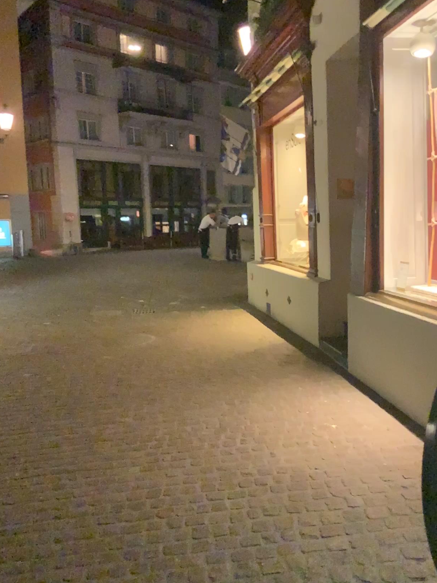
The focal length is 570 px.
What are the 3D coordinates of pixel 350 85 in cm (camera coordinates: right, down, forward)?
(114, -178, 486)

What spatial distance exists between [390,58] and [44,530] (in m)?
4.08

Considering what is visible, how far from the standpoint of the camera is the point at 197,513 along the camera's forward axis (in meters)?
2.87

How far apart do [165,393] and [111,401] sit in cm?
44

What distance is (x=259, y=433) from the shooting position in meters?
3.80

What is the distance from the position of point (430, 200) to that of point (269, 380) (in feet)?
6.51

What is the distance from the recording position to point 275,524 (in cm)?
271

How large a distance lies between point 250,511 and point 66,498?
104 cm

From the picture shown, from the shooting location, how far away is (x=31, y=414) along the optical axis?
454 centimetres

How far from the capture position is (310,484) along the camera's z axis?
10.0ft

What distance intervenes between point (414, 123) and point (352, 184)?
29.0 inches

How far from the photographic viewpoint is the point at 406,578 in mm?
2253

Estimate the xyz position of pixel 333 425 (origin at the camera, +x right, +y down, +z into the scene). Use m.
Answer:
(0.77, 0.89, 3.83)

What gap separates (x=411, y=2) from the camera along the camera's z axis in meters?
3.78

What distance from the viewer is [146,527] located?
2.80 metres

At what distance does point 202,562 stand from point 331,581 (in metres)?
0.55

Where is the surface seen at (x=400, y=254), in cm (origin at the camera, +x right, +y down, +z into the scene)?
(147, -30, 458)

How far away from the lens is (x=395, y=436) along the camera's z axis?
3.57 metres
